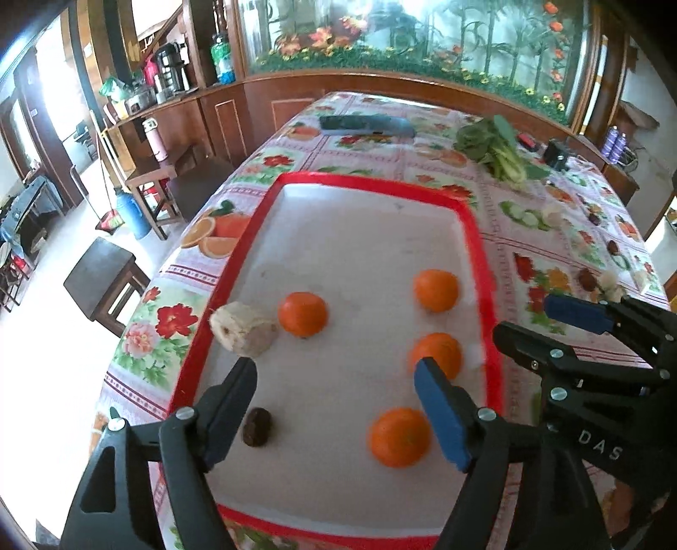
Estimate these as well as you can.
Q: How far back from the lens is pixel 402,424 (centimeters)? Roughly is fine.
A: about 13 centimeters
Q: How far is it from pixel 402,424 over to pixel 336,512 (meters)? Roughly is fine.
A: about 0.07 meters
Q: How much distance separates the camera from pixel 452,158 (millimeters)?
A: about 341 millimeters
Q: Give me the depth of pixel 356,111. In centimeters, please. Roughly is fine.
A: about 44 centimeters
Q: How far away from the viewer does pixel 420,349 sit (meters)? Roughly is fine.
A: about 0.16 meters
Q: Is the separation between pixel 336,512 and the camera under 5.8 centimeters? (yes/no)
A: no
